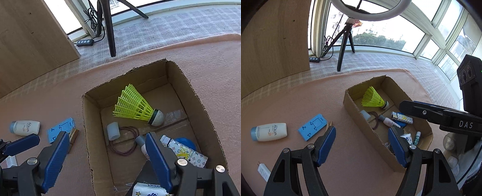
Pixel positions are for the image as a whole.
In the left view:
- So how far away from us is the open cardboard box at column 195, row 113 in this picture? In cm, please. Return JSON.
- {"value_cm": 18.6}
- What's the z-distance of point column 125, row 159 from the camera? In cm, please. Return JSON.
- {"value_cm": 22.1}
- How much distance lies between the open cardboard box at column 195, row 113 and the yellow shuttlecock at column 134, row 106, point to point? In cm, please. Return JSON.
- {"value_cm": 9.5}
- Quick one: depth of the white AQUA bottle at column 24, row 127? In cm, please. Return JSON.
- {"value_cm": 31.4}
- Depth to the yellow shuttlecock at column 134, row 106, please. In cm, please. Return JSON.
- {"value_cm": 21.4}
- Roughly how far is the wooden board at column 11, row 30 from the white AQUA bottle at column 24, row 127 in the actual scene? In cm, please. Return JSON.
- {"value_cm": 30.0}
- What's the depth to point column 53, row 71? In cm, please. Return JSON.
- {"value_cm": 43.2}
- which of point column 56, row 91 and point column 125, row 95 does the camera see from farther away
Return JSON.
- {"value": "point column 56, row 91"}
